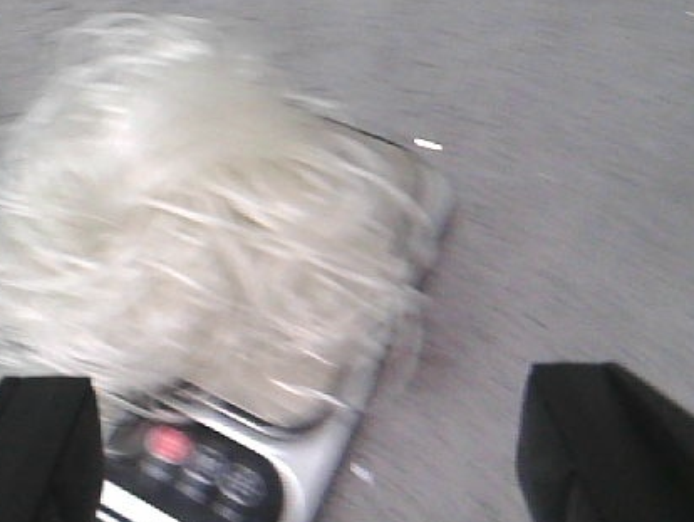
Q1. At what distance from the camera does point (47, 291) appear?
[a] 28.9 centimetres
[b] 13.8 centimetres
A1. [a]

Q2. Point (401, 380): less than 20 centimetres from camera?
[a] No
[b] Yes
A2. [a]

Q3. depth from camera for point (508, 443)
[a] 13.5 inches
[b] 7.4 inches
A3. [a]

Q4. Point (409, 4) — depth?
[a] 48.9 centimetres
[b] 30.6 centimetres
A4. [a]

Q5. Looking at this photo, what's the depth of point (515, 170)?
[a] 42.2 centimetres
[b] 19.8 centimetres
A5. [a]

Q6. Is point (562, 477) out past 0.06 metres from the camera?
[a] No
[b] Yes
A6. [b]

